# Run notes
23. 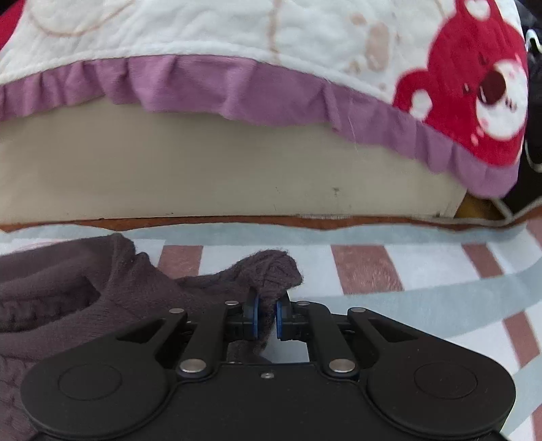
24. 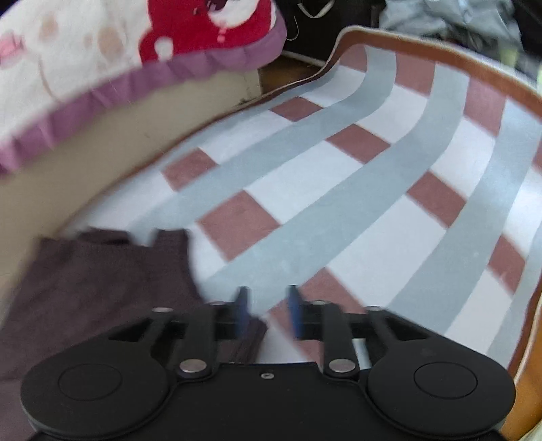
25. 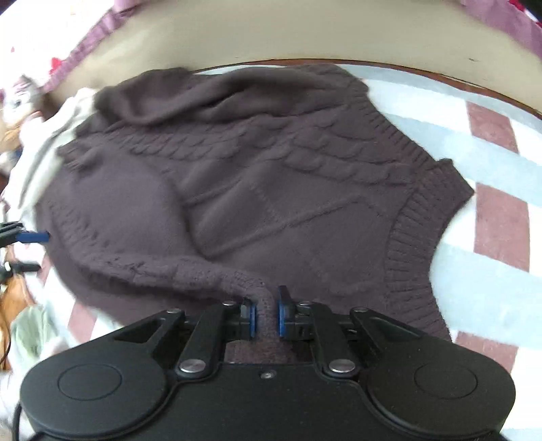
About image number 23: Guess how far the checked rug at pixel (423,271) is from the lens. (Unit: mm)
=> Measured from the camera, the checked rug at pixel (423,271) is 241 mm away.
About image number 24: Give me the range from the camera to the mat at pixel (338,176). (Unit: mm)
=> The mat at pixel (338,176) is at a depth of 290 mm.
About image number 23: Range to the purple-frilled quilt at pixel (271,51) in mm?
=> The image puts the purple-frilled quilt at pixel (271,51) at a depth of 147 mm.
